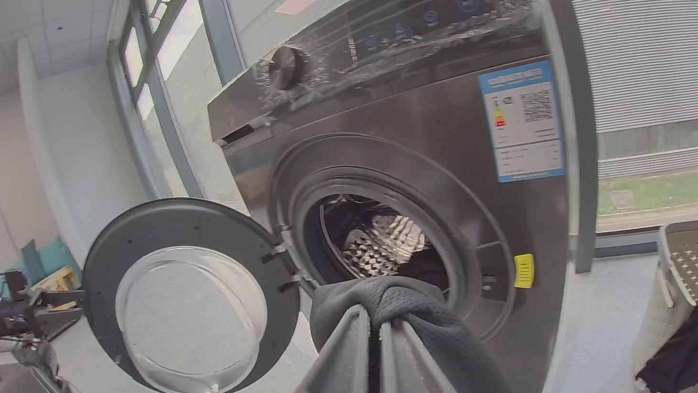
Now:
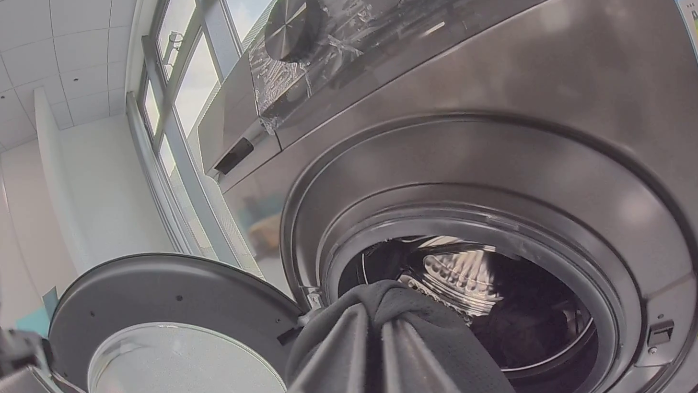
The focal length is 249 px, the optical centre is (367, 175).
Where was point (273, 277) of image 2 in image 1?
[259, 218]
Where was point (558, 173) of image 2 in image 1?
[412, 172]
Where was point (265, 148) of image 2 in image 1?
[262, 133]
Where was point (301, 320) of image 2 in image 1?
[276, 248]
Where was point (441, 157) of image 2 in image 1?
[359, 155]
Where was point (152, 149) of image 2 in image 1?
[131, 99]
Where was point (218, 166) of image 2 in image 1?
[225, 138]
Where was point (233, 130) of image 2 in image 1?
[239, 117]
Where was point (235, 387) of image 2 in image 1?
[230, 290]
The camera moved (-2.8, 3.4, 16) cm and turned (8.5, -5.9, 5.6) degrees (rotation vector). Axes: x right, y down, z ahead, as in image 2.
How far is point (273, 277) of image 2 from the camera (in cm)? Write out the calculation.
In image 1: (259, 218)
Lens distortion: too large to triangulate
Depth ≈ 36.4 cm
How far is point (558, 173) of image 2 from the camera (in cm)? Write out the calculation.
In image 1: (412, 172)
Lens distortion: too large to triangulate
Depth ≈ 12.4 cm
